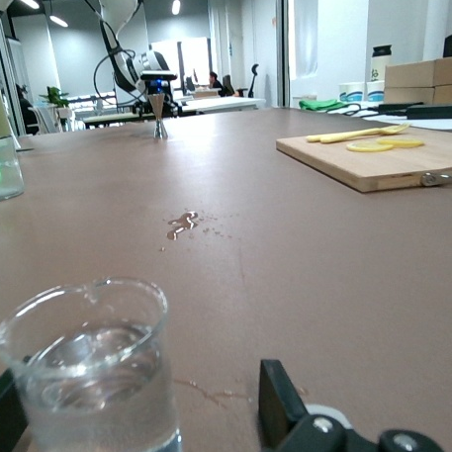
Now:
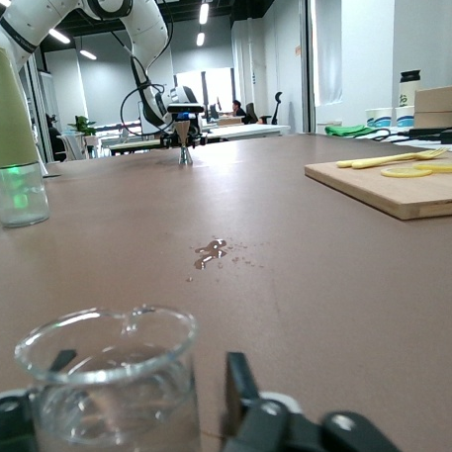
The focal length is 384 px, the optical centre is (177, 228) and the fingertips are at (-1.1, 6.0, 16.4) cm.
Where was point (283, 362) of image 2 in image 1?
[244, 320]
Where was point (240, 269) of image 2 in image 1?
[210, 239]
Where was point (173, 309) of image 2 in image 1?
[146, 276]
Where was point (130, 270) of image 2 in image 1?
[105, 242]
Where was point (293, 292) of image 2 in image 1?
[257, 259]
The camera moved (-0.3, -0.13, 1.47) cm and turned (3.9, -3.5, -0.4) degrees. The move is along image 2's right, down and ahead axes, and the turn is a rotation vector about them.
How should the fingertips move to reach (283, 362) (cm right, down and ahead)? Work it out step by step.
In image 1: (244, 320)
Lens distortion: small
Corrected for the turn = (244, 320) rotated by (-3.9, 3.5, 0.4) degrees = (269, 350)
Disparity in x = 269 - 283 = -14 px
Pixels from centre = 269 - 177 = 92 px
Depth = (focal length · move right - pixels from centre · move ahead) / disparity = (384 · (-0.3) - 92 · 1.47) / (-14) = (-115.2 - 135.24) / (-14) = -250.44 / (-14) = 17.9 cm
Right of the camera = (x - centre x) · depth / focal length = (283 - 177) · 17.9 / 384 = 4.9 cm
Down from the camera = (y - centre y) · depth / focal length = (362 - 228) · 17.9 / 384 = 6.2 cm
Offset = (right, down, depth) - fingertips = (4.9, 6.2, 17.9) - (-1.1, 6.0, 16.4) = (6.0, 0.2, 1.5) cm
Would closing now pinch that exact spot? no
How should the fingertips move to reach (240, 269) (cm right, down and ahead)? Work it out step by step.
In image 1: (210, 239)
Lens distortion: small
Corrected for the turn = (210, 239) rotated by (-3.9, 3.5, 0.4) degrees = (234, 266)
Disparity in x = 234 - 240 = -6 px, too small to triangulate
Depth ≈ 29.5 cm
Right of the camera = (x - centre x) · depth / focal length = (240 - 177) · 29.5 / 384 = 4.8 cm
Down from the camera = (y - centre y) · depth / focal length = (269 - 228) · 29.5 / 384 = 3.1 cm
Offset = (right, down, depth) - fingertips = (4.8, 3.1, 29.5) - (-1.1, 6.0, 16.4) = (5.9, -2.9, 13.1) cm
Would closing now pinch that exact spot? no
